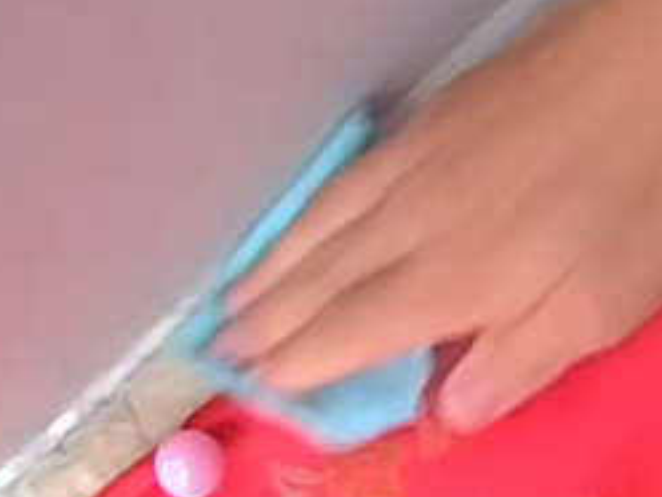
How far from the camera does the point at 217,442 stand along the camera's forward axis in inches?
18.33

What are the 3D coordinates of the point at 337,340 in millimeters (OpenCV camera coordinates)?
(2, 26, 438)

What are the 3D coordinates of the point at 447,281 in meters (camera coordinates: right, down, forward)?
(0.031, 0.009, 0.406)

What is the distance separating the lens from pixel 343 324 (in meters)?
0.437

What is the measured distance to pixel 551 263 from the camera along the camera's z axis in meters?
0.384

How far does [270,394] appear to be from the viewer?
463 millimetres

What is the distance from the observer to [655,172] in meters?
0.374

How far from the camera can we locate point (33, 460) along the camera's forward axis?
19.32 inches

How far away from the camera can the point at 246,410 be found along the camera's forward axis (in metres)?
0.469

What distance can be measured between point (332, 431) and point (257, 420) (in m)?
0.026

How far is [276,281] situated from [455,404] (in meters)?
0.072

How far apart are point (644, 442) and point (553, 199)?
11.3 cm

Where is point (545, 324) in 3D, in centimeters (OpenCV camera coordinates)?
(5.7, 2.0, 39.5)

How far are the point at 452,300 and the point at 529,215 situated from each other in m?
0.035

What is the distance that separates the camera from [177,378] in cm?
49.1

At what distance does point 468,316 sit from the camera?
40.9 centimetres
